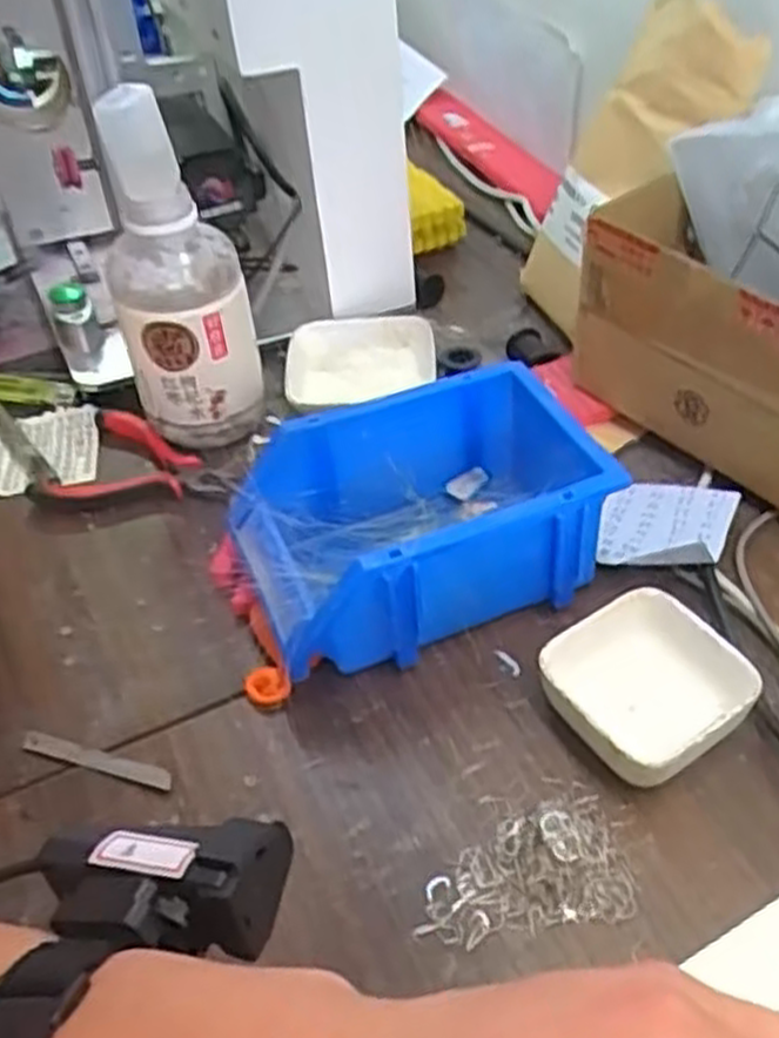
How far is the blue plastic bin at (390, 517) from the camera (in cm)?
49.4
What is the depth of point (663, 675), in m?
0.433
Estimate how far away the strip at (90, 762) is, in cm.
43.1
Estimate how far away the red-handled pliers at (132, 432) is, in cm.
57.6
